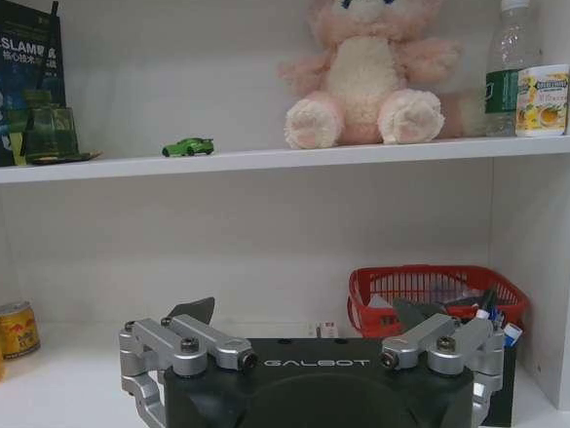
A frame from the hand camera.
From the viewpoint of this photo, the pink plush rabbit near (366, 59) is 53.1 cm away.
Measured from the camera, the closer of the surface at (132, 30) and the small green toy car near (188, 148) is the small green toy car near (188, 148).
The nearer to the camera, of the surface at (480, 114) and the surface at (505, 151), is the surface at (505, 151).
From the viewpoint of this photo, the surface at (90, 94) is 72.0 cm away.
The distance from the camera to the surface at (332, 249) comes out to 72.4 cm.
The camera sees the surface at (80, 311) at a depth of 82.0 cm.
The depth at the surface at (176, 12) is 66.9 cm.
